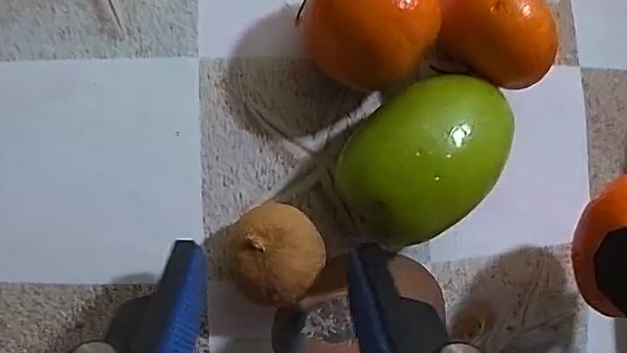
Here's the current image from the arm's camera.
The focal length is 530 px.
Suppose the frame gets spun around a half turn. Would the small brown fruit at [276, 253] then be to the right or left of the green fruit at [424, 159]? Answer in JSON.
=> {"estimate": "right"}
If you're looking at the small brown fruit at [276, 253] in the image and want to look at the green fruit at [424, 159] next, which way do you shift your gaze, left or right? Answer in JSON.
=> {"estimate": "right"}
